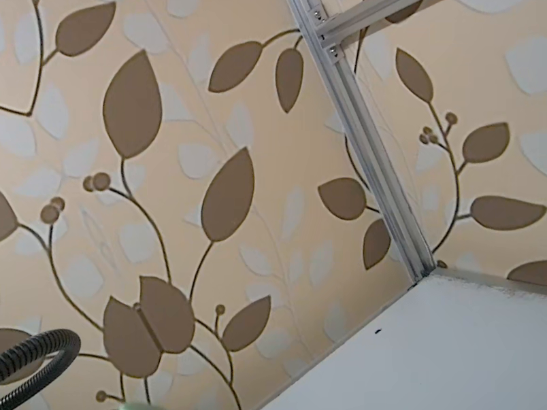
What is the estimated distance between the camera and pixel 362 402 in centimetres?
66.7

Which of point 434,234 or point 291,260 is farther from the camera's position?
point 434,234

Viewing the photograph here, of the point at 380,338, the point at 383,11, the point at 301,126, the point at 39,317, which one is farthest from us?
the point at 301,126

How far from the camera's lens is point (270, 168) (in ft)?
2.698

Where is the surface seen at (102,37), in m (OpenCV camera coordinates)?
(-0.261, -0.244, 0.671)

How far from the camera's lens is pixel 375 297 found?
0.941 metres

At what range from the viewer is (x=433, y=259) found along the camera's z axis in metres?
0.932

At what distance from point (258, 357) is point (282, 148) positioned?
344 millimetres

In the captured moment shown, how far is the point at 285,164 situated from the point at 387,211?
0.706 ft

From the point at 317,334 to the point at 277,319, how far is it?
87 mm

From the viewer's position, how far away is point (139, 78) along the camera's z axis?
0.702 metres

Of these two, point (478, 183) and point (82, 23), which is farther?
point (478, 183)

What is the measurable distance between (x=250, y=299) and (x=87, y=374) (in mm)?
304

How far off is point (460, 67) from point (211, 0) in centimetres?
36.6

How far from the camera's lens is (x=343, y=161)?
0.894m

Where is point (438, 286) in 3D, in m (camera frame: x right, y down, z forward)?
(0.247, 0.125, 0.845)

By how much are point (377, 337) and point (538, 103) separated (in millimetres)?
356

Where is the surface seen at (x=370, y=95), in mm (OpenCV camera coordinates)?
(147, -170, 863)

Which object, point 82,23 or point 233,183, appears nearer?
point 82,23

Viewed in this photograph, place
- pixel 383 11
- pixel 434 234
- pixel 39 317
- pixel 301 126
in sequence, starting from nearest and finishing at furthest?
pixel 39 317
pixel 383 11
pixel 301 126
pixel 434 234

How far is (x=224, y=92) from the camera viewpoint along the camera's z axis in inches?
30.52

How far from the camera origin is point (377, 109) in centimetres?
86.3

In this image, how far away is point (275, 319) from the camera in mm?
840
